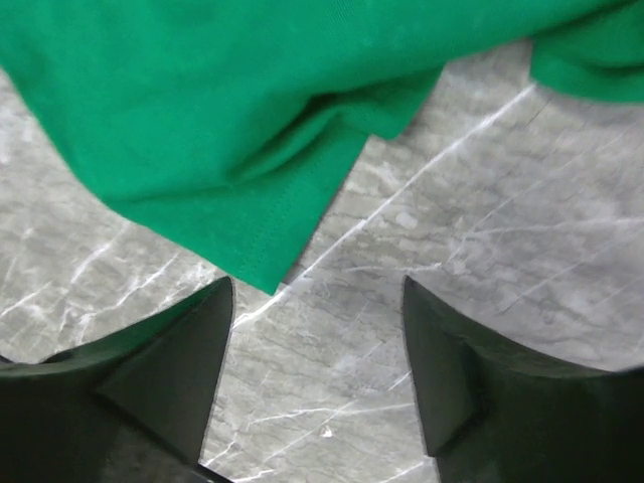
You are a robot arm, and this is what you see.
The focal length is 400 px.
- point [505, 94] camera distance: 0.16 m
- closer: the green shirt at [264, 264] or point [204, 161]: point [204, 161]
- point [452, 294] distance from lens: 0.19 m
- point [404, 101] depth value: 0.16 m
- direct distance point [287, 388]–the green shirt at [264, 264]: 0.08 m
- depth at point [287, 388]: 0.22 m
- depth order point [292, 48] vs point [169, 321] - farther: point [292, 48]
